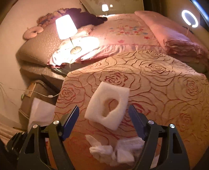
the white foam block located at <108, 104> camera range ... 17.9 cm
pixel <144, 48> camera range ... 47.1 cm
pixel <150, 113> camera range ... 14.5 cm
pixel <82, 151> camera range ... 13.0 cm
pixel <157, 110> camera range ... 14.3 cm
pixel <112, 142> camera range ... 13.4 cm
